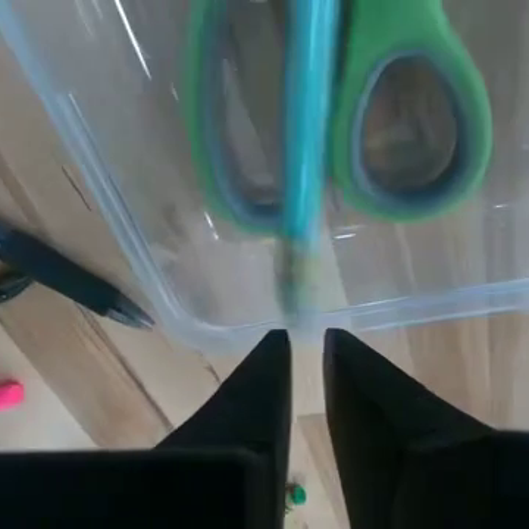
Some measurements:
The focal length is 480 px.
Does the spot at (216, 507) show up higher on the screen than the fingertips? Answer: No
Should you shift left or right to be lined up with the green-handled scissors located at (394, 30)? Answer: Right
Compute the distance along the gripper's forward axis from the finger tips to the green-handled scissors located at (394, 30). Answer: Approximately 0.7 cm
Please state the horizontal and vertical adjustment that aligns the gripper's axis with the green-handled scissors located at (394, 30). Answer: 1.6 cm to the right, 6.6 cm up
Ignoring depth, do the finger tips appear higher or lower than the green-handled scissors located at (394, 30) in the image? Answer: Lower
